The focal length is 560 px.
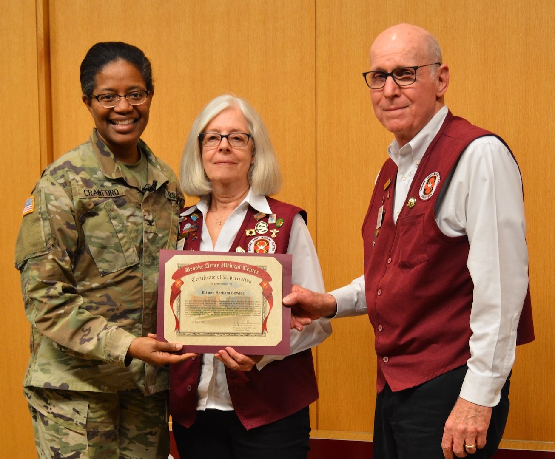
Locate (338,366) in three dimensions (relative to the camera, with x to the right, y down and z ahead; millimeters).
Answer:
(339, 760, 3123)

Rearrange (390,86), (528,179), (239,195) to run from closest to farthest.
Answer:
(390,86), (239,195), (528,179)

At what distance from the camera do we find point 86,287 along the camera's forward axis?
5.75 feet

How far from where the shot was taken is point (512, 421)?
9.52 ft

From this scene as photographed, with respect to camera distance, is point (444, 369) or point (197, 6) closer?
point (444, 369)

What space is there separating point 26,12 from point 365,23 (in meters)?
1.94

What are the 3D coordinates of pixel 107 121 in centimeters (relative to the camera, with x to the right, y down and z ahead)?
(-55, -35, 183)

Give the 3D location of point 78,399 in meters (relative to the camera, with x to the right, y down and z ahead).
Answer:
(-0.61, 0.52, 1.74)

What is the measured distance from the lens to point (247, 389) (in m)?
1.82

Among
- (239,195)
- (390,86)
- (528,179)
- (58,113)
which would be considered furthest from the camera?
(58,113)

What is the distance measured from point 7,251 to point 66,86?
1.04 metres

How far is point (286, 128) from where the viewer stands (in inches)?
122

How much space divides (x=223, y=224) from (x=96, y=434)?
2.57ft

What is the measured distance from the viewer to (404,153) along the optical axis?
1.70 metres

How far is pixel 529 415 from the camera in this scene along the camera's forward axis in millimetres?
2877

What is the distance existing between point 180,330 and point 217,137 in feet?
2.36

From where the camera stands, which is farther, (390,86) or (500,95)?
(500,95)

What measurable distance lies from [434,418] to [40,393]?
118 centimetres

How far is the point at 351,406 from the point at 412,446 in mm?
1599

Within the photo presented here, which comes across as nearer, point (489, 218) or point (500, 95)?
point (489, 218)

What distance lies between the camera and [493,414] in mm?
1498

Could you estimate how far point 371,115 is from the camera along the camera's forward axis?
2996mm

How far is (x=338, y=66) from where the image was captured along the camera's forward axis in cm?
302
